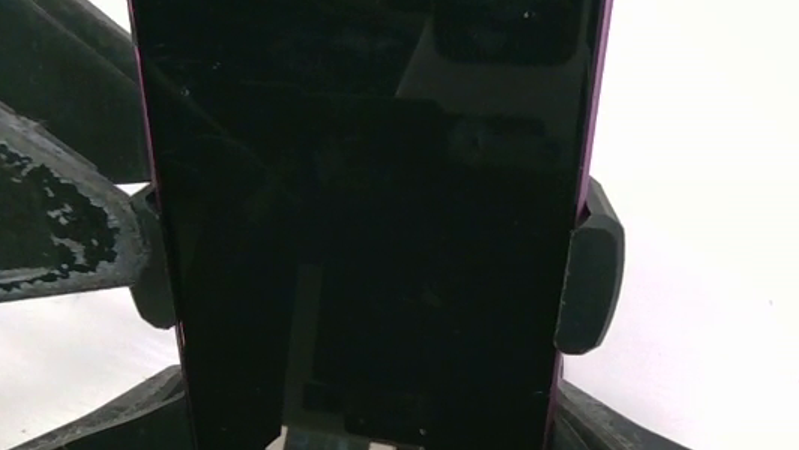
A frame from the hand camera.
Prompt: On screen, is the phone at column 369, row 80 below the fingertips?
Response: no

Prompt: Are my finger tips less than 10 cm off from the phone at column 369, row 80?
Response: yes

